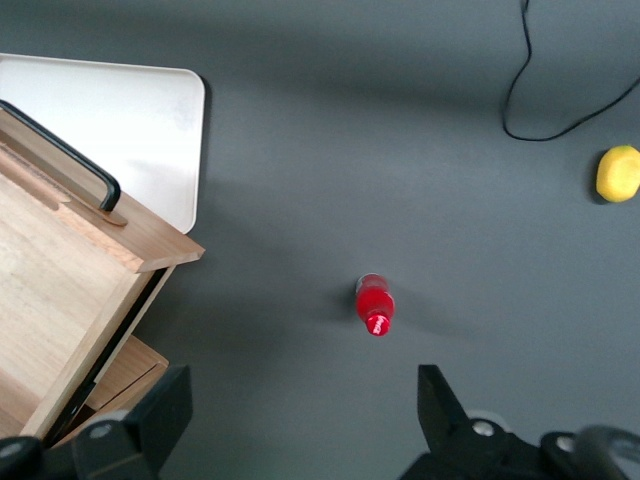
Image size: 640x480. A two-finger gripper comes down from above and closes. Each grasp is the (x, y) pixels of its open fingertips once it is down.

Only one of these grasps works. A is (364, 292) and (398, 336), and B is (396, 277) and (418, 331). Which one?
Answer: A

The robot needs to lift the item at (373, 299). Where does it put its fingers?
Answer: [[361, 327], [396, 314]]

